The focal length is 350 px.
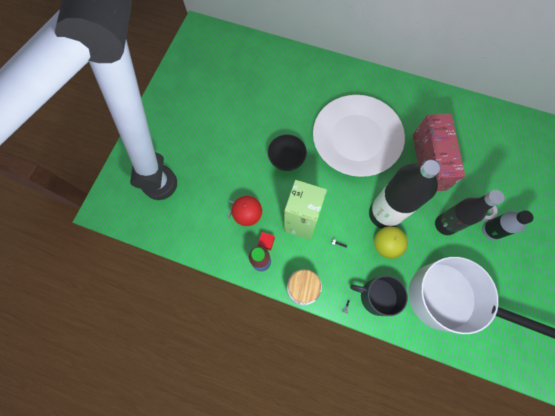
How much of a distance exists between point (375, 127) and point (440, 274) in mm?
442

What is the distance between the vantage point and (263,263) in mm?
815

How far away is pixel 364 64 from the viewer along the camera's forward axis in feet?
3.540

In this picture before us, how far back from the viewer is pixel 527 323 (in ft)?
2.464

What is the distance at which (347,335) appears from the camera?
1644 mm

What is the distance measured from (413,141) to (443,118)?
0.374ft

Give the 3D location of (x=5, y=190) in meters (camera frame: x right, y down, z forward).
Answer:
(-1.486, -0.098, 1.896)

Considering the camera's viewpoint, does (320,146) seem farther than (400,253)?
Yes

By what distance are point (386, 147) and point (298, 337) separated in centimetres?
104.9

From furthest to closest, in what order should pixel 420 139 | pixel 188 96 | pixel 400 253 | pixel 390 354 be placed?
pixel 390 354, pixel 188 96, pixel 420 139, pixel 400 253

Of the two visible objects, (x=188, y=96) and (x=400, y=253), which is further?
(x=188, y=96)

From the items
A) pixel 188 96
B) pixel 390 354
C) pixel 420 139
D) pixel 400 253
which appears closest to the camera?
pixel 400 253

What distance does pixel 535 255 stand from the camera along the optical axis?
898 mm

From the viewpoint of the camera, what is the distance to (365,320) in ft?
2.821

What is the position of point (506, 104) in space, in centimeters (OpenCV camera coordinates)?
(68.1, -30.9, 102.8)

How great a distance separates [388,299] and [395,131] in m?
0.469

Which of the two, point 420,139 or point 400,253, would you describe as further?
point 420,139

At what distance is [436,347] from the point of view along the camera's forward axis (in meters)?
0.838

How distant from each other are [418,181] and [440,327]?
13.88 inches

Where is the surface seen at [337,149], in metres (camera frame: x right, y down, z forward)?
(0.171, -0.167, 0.992)

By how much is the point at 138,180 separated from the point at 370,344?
131.6 cm

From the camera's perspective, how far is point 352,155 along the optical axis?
985 millimetres

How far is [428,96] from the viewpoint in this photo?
1041 mm
